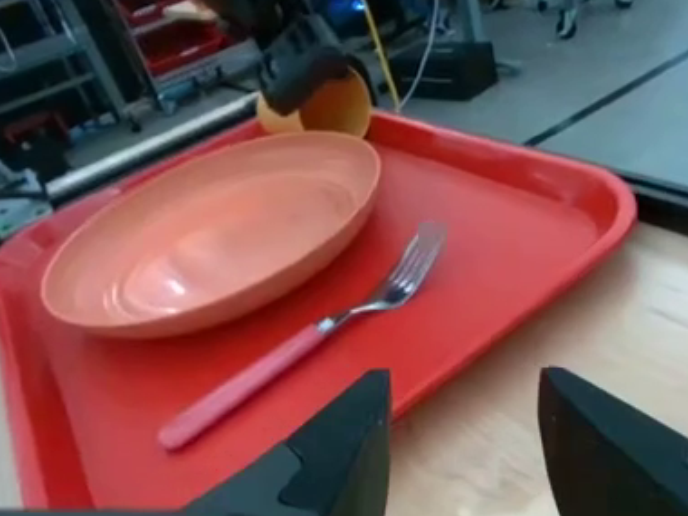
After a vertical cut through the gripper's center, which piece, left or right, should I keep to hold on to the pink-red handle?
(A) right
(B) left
B
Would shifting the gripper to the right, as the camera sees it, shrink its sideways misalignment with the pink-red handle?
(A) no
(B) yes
A
